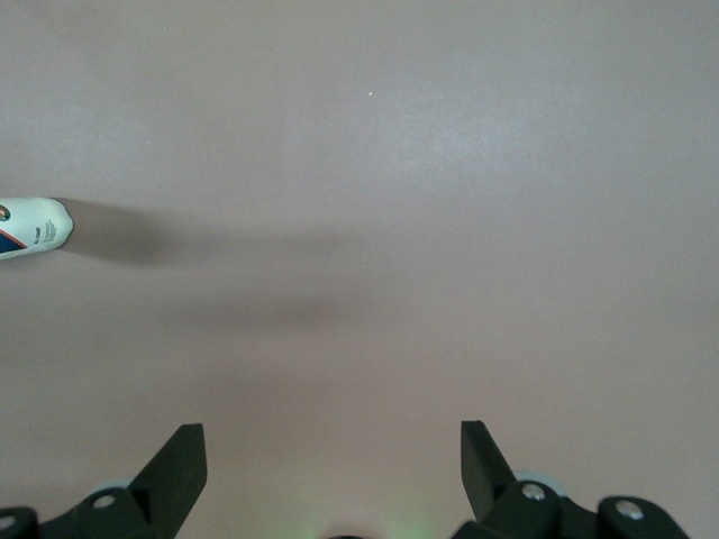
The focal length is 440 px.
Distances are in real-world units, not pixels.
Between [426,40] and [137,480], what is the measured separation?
56.5cm

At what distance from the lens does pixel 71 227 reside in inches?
23.43

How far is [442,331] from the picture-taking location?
0.62 metres

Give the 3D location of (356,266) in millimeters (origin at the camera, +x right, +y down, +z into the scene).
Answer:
(-8, -6, 603)

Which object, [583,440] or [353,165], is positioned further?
[583,440]

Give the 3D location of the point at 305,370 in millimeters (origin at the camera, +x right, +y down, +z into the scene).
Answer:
(-84, 145, 637)

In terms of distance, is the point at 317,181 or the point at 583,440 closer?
the point at 317,181

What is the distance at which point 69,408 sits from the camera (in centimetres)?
65.9

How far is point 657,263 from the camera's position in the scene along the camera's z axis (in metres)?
0.59

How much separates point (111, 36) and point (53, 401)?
532 mm

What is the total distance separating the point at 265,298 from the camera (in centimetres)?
61.6

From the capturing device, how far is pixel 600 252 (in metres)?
0.59

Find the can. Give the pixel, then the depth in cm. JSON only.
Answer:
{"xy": [33, 228], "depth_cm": 52.1}

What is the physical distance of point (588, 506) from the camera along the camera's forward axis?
0.67 meters

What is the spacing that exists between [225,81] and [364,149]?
0.20 m

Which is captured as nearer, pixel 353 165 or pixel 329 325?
pixel 353 165

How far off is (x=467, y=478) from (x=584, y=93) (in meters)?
0.56

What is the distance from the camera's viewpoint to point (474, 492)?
0.13 metres
